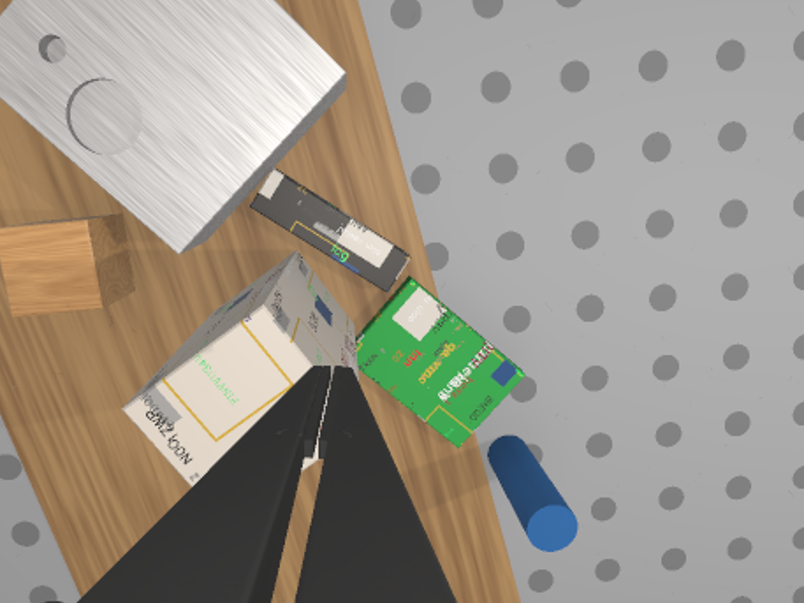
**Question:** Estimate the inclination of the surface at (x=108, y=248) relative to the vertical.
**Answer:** 0 deg

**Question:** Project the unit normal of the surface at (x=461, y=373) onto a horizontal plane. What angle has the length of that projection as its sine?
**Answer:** 0 deg

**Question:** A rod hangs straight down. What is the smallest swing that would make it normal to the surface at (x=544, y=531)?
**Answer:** 0 deg

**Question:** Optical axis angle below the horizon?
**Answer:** 75 deg

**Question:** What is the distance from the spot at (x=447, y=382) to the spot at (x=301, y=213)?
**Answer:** 0.129 m

